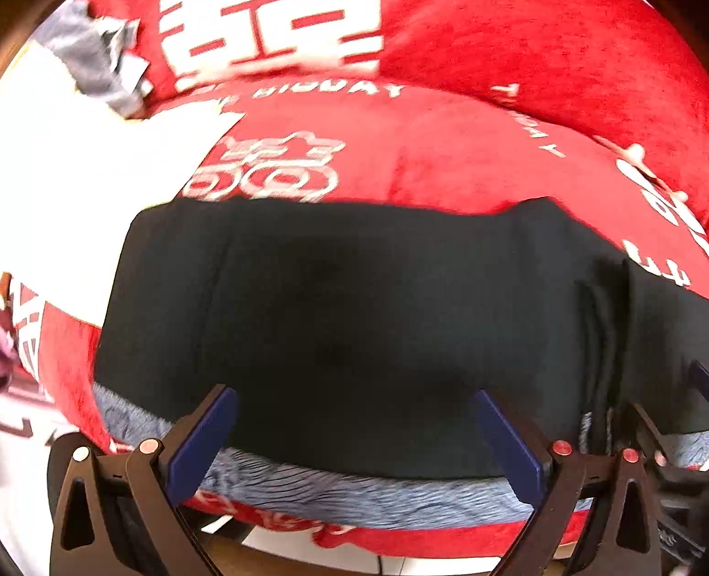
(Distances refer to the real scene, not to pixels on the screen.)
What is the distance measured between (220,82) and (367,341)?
50.7 cm

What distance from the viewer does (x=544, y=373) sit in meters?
0.130

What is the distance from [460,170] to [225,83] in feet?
1.380

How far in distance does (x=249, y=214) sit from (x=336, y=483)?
0.162 metres

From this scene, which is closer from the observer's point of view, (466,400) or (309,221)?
(466,400)

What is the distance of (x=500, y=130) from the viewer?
280 mm

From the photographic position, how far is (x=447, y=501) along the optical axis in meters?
0.107

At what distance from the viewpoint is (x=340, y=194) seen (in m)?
0.228

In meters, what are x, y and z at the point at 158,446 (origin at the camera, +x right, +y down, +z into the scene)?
(-0.060, 0.047, 0.060)

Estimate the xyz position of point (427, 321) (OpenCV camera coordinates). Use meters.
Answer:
(0.039, 0.018, 0.146)

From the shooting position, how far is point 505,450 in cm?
7.3

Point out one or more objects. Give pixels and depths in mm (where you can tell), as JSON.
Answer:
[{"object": "black pants", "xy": [351, 323], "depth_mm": 146}, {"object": "red cushion", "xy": [443, 154], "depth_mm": 258}, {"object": "folded ridge", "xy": [603, 341]}]

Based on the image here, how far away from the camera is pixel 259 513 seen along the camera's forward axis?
0.145 meters

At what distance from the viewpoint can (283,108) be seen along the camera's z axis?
0.936 feet

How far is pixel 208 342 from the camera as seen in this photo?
5.45 inches

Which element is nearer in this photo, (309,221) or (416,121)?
(309,221)

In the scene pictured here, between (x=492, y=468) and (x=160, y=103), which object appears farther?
(x=160, y=103)

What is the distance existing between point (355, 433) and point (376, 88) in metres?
0.387
